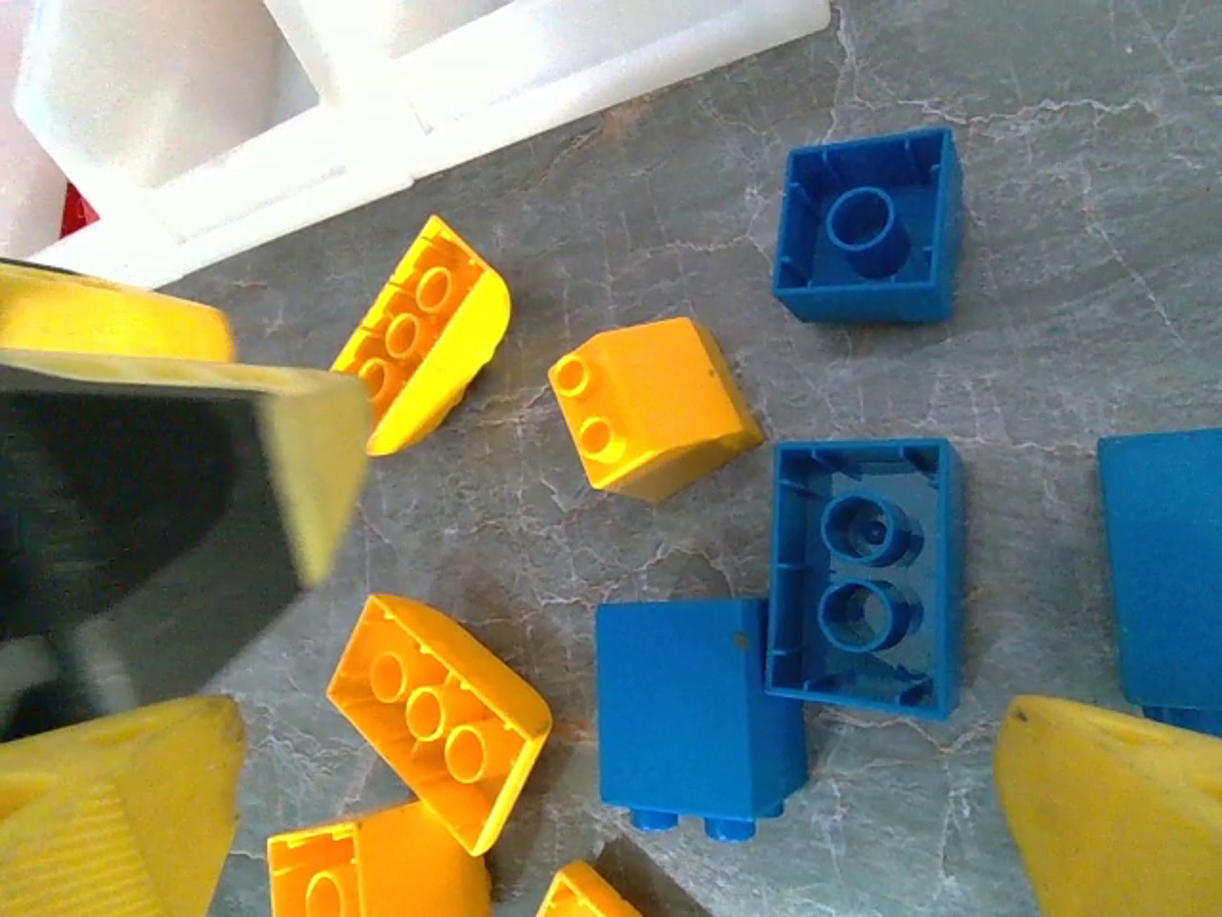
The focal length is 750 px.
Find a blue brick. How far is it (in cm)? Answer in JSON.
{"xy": [871, 209], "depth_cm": 14.8}
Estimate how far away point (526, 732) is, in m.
0.165
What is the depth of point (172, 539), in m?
0.107
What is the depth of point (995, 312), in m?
0.150
